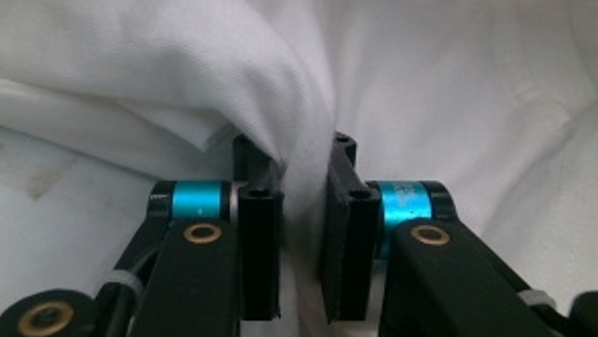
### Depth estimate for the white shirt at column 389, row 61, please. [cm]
Approximately 17.4 centimetres

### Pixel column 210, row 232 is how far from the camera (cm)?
Approximately 7.6 centimetres

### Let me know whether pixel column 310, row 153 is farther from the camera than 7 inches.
Nope

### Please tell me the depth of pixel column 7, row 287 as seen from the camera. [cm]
Approximately 10.3 centimetres

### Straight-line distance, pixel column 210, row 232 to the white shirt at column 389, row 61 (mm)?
Approximately 121 millimetres

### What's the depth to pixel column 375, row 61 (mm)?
Approximately 172 millimetres

